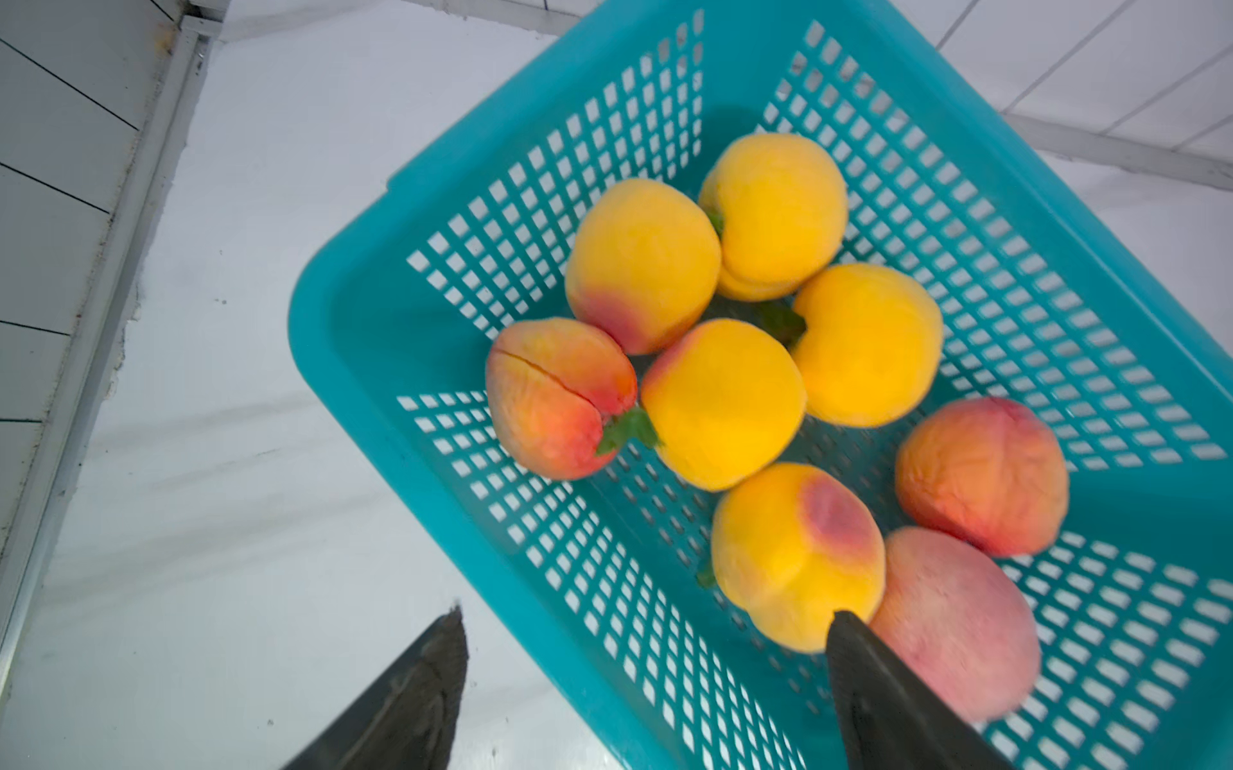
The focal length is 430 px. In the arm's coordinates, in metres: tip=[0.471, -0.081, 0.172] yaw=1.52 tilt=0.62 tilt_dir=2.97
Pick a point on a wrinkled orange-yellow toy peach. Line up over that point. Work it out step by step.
Wrinkled orange-yellow toy peach: at (798, 557)
Spot straight below the gripper: (614, 525)
Offset right in the picture ≈ 0.075 m
Offset up in the picture ≈ -0.004 m
Picture right, in the arm's axes = (cos(yaw), sin(yaw)) = (cos(1.52), sin(1.52)) = (0.051, 0.999)
Picture up, in the arm's axes = (-sin(yaw), cos(yaw)) = (-0.999, 0.051)
Move = offset right × picture right + offset up × picture up = 0.075 × (0.051, 0.999) + (-0.004) × (-0.999, 0.051) = (0.008, 0.075) m
Goal = tip + move = (0.471, -0.081) + (0.008, 0.075) = (0.479, -0.006) m
Distance to move = √(0.008² + 0.075²) = 0.075 m
Lined up to begin with (within 0.02 m)? 0.075 ≥ 0.02, so no
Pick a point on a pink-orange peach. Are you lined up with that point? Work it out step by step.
Pink-orange peach: at (562, 380)
Spot straight below the gripper: (614, 525)
Offset right in the picture ≈ -0.024 m
Offset up in the picture ≈ 0.065 m
Picture right, in the arm's axes = (cos(yaw), sin(yaw)) = (cos(1.52), sin(1.52)) = (0.051, 0.999)
Picture up, in the arm's axes = (-sin(yaw), cos(yaw)) = (-0.999, 0.051)
Move = offset right × picture right + offset up × picture up = -0.024 × (0.051, 0.999) + 0.065 × (-0.999, 0.051) = (-0.066, -0.021) m
Goal = tip + move = (0.471, -0.081) + (-0.066, -0.021) = (0.405, -0.102) m
Distance to move = √((-0.066)² + (-0.021)²) = 0.069 m
Lined up (within 0.02 m)? 0.069 ≥ 0.02, so no
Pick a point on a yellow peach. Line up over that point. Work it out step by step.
Yellow peach: at (644, 260)
Spot straight below the gripper: (614, 525)
Offset right in the picture ≈ 0.010 m
Offset up in the picture ≈ 0.114 m
Picture right, in the arm's axes = (cos(yaw), sin(yaw)) = (cos(1.52), sin(1.52)) = (0.051, 0.999)
Picture up, in the arm's axes = (-sin(yaw), cos(yaw)) = (-0.999, 0.051)
Move = offset right × picture right + offset up × picture up = 0.010 × (0.051, 0.999) + 0.114 × (-0.999, 0.051) = (-0.113, 0.016) m
Goal = tip + move = (0.471, -0.081) + (-0.113, 0.016) = (0.358, -0.065) m
Distance to move = √((-0.113)² + 0.016²) = 0.114 m
Lined up to begin with (within 0.02 m)? 0.114 ≥ 0.02, so no
